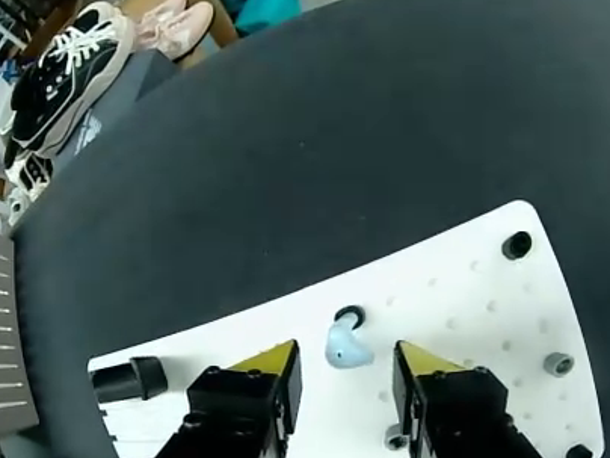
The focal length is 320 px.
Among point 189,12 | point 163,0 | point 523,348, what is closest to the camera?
point 523,348

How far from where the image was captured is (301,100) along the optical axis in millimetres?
178

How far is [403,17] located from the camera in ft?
0.568

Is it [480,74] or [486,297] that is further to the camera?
[480,74]

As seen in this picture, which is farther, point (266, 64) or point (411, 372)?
point (266, 64)

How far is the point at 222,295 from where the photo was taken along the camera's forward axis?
0.547 feet

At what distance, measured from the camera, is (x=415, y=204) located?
14.7cm

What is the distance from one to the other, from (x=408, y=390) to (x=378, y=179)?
0.340ft

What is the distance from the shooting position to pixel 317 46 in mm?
185

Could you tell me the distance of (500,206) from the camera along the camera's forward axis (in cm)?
13.4

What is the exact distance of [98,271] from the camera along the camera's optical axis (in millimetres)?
202

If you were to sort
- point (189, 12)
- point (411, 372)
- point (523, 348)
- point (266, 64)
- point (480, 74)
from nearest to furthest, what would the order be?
point (411, 372) < point (523, 348) < point (480, 74) < point (266, 64) < point (189, 12)

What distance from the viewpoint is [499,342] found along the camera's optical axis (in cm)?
11.5

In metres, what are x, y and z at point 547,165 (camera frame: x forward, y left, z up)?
(0.129, -0.126, 0.034)

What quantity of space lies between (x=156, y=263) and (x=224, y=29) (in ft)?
2.865

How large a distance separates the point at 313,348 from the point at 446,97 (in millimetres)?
148

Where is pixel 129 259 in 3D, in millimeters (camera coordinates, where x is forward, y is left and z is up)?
(193, 121, -21)

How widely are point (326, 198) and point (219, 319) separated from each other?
83mm

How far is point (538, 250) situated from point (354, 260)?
0.292 feet

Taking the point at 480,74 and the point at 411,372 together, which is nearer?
the point at 411,372

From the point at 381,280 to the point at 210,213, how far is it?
10.3 centimetres

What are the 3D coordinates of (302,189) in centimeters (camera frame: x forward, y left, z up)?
(16.5, 0.1, 2.0)

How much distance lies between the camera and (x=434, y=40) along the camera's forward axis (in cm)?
16.3
